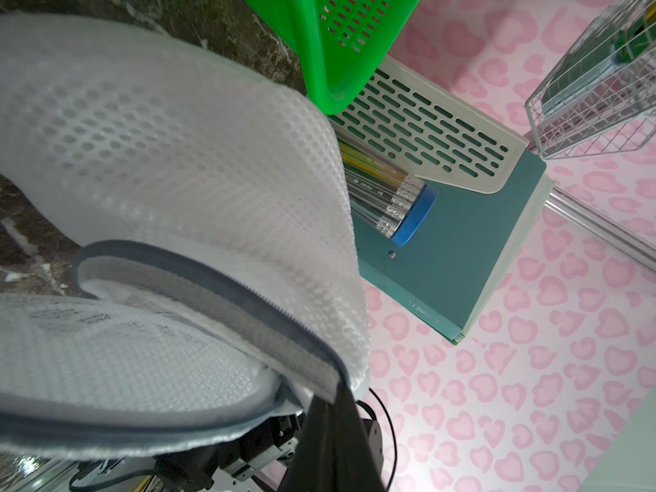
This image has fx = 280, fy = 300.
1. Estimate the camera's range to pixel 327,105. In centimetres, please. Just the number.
19.9
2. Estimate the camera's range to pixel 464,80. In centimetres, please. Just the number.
53.0
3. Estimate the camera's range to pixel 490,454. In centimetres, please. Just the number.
69.7
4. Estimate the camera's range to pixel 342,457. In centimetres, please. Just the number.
6.4
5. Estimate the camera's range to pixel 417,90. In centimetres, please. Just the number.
36.5
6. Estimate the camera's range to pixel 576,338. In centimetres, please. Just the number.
67.0
